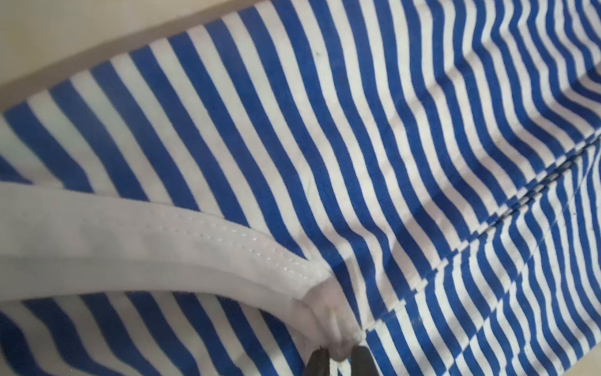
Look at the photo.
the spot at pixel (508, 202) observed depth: 10.7 cm
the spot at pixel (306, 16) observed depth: 8.8 cm
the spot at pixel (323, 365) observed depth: 8.1 cm
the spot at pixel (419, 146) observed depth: 10.3 cm
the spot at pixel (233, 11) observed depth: 8.6 cm
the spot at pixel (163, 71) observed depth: 8.5 cm
